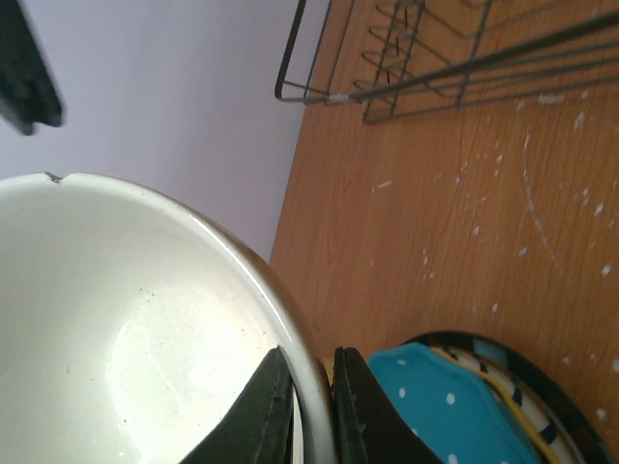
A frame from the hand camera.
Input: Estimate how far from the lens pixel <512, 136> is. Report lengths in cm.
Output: I'd say 31.4cm.
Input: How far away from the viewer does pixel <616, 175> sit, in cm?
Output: I'd say 24.2cm.
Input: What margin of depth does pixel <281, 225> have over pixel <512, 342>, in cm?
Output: It's 39.5cm deeper.
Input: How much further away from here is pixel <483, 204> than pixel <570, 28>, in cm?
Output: Roughly 15.0cm.
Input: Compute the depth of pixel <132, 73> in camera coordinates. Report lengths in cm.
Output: 57.0cm from the camera.
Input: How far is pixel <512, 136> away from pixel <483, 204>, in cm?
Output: That's roughly 6.0cm.
